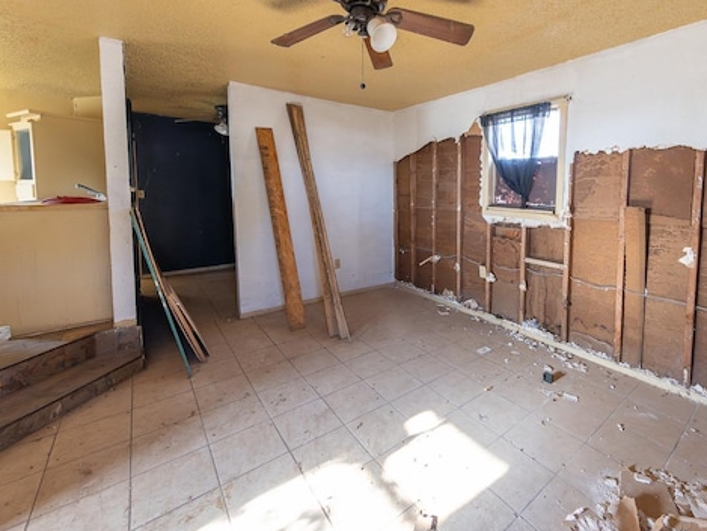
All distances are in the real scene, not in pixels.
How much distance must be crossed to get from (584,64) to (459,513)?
10.9 ft

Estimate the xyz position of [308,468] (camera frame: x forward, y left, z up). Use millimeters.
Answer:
(2029, 223, -1059)

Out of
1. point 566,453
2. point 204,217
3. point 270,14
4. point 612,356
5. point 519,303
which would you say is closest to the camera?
point 566,453

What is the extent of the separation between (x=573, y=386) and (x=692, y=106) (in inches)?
81.9

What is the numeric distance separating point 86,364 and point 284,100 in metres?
3.15

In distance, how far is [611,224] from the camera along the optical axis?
2.83 meters

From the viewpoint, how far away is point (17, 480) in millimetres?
2058

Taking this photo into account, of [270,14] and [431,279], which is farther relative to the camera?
[431,279]

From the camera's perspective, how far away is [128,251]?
3257 mm

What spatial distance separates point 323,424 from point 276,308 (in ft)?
7.88

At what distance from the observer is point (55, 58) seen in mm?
3476

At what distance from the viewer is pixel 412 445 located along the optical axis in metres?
2.15

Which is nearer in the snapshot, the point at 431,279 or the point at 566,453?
the point at 566,453

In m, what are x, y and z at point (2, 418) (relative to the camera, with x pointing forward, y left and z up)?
(2.36, 1.95, -0.86)

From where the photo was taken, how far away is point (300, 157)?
4.45 meters

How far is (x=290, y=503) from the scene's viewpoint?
1820mm

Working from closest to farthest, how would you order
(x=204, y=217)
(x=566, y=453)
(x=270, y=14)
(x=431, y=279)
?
1. (x=566, y=453)
2. (x=270, y=14)
3. (x=431, y=279)
4. (x=204, y=217)

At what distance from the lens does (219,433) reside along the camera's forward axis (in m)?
2.36

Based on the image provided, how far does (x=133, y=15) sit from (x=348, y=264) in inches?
130

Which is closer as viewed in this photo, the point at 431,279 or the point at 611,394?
the point at 611,394

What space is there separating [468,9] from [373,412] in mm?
2600

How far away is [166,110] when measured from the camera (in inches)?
222

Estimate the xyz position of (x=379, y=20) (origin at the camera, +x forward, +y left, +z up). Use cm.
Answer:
(185, -14, 121)
